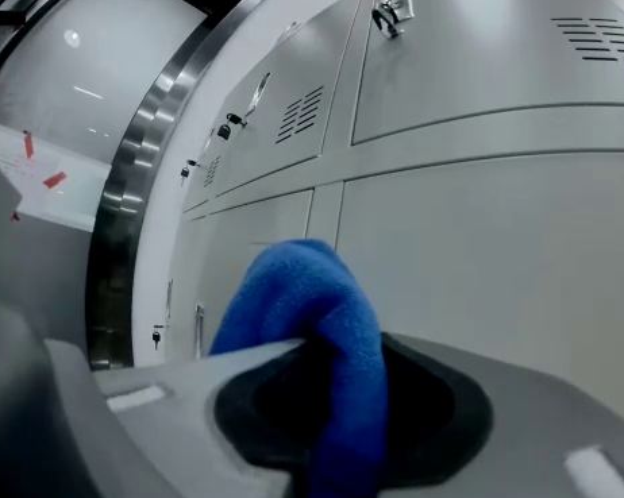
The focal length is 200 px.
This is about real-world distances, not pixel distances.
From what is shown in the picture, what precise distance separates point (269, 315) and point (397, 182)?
10.1cm

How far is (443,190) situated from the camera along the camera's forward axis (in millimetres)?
90

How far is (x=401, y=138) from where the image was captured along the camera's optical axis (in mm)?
112

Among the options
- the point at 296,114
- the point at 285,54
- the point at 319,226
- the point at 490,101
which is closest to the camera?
the point at 490,101

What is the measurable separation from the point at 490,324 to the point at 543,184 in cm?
7.1

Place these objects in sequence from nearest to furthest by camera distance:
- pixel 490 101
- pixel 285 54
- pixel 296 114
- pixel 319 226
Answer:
pixel 490 101 → pixel 319 226 → pixel 296 114 → pixel 285 54

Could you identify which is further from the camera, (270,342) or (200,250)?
(200,250)

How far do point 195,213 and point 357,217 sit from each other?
1.418 ft

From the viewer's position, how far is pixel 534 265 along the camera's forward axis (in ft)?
0.182

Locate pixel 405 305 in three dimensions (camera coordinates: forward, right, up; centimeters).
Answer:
(9.7, 4.8, -3.1)

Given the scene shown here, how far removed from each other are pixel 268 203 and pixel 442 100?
18.0cm

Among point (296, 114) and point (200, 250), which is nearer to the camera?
point (296, 114)

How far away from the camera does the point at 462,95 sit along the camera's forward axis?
0.084m

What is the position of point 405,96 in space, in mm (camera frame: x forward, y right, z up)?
(114, 64, 112)

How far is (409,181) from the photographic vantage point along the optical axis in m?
0.105

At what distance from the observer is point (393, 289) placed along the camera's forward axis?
10.3 centimetres

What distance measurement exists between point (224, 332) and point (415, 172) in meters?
0.137

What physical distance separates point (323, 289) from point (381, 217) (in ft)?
0.190

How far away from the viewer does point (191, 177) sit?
59.8cm

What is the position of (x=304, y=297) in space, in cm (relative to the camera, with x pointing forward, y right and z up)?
(8.9, -0.4, -2.1)

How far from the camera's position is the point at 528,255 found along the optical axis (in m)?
0.058

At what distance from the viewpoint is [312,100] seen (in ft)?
0.650

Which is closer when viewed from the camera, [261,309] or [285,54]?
[261,309]
